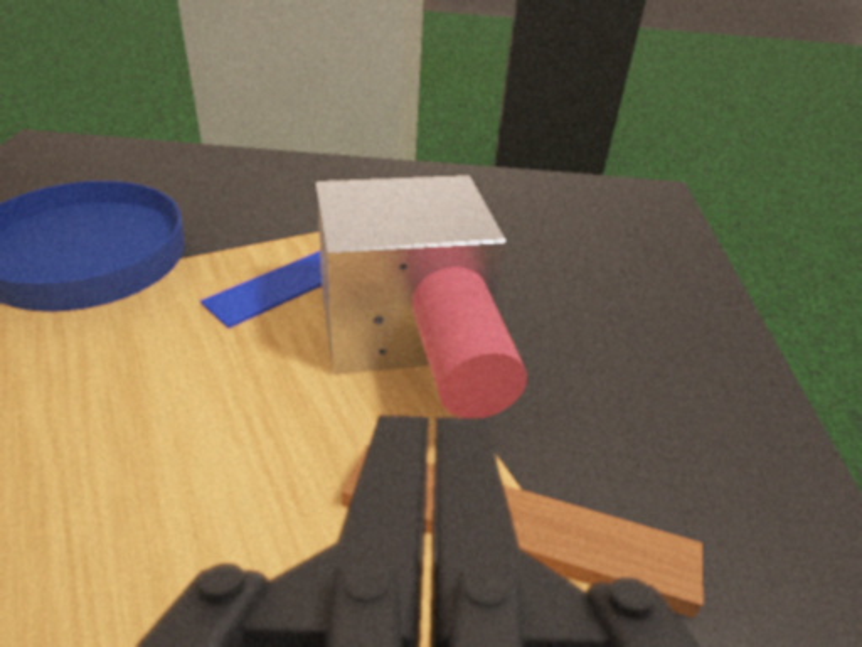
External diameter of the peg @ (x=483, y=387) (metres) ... 0.04m
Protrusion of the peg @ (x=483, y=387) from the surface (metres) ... 0.06m
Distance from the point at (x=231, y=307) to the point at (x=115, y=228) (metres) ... 0.12m
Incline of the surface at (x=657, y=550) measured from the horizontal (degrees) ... 0 degrees
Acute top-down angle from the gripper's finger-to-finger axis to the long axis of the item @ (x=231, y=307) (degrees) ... 46 degrees
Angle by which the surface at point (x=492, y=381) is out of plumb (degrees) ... 0 degrees
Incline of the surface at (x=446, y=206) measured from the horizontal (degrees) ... 0 degrees
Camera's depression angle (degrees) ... 39 degrees
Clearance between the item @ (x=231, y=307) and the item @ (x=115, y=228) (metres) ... 0.04m
